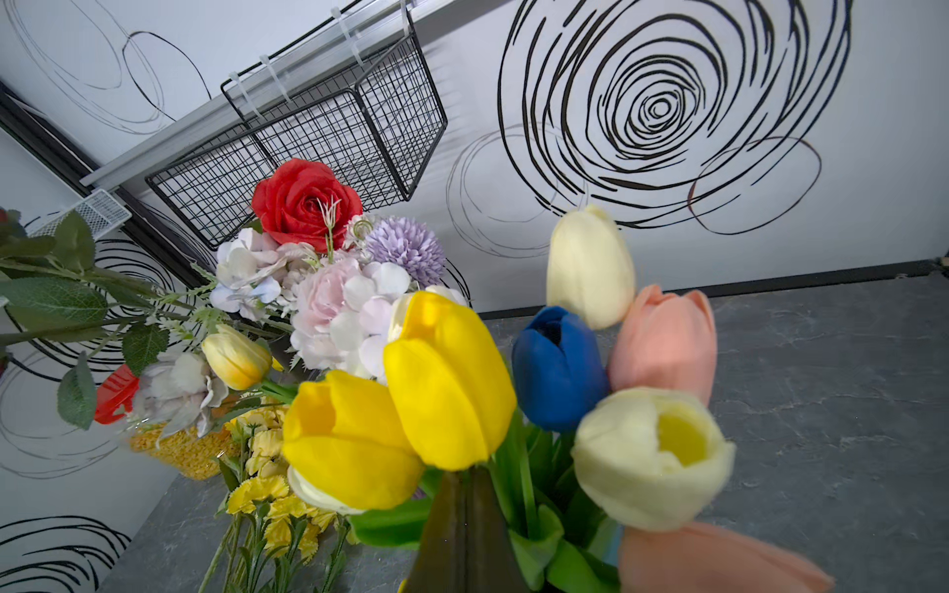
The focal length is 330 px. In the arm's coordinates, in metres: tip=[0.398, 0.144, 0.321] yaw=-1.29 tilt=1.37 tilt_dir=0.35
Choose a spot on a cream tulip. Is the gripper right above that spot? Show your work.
Cream tulip: at (654, 455)
Going straight down, the gripper lands at: (466, 484)
Offset right in the picture ≈ 0.048 m
Offset up in the picture ≈ -0.006 m (as if seen from straight overhead; perspective puts the point's pixel above the landing spot)
Picture right, in the arm's axes = (cos(yaw), sin(yaw)) = (cos(-1.29), sin(-1.29)) = (0.277, -0.961)
Picture up, in the arm's axes = (-sin(yaw), cos(yaw)) = (0.961, 0.277)
Move = offset right · picture right + offset up · picture up = 0.048 · (0.277, -0.961) + (-0.006) · (0.961, 0.277) = (0.008, -0.048) m
New position = tip + move = (0.398, 0.144) + (0.008, -0.048) = (0.406, 0.096) m
Length of the move = √(0.008² + (-0.048)²) = 0.049 m
Lined up (within 0.02 m)? 0.049 ≥ 0.02, so no
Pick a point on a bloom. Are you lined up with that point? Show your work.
Bloom: at (591, 276)
Going straight down, the gripper lands at: (466, 484)
Offset right in the picture ≈ 0.051 m
Offset up in the picture ≈ 0.052 m
Picture right, in the arm's axes = (cos(yaw), sin(yaw)) = (cos(-1.29), sin(-1.29)) = (0.277, -0.961)
Picture up, in the arm's axes = (-sin(yaw), cos(yaw)) = (0.961, 0.277)
Move = offset right · picture right + offset up · picture up = 0.051 · (0.277, -0.961) + 0.052 · (0.961, 0.277) = (0.064, -0.035) m
New position = tip + move = (0.398, 0.144) + (0.064, -0.035) = (0.462, 0.109) m
Length of the move = √(0.064² + (-0.035)²) = 0.073 m
Lined up (within 0.02 m)? 0.073 ≥ 0.02, so no
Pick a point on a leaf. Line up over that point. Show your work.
Leaf: at (77, 386)
Going straight down, the gripper lands at: (466, 484)
Offset right in the picture ≈ -0.261 m
Offset up in the picture ≈ 0.088 m
Picture right, in the arm's axes = (cos(yaw), sin(yaw)) = (cos(-1.29), sin(-1.29)) = (0.277, -0.961)
Picture up, in the arm's axes = (-sin(yaw), cos(yaw)) = (0.961, 0.277)
Move = offset right · picture right + offset up · picture up = -0.261 · (0.277, -0.961) + 0.088 · (0.961, 0.277) = (0.012, 0.275) m
New position = tip + move = (0.398, 0.144) + (0.012, 0.275) = (0.410, 0.419) m
Length of the move = √(0.012² + 0.275²) = 0.275 m
Lined up before the move (within 0.02 m)? 0.275 ≥ 0.02, so no
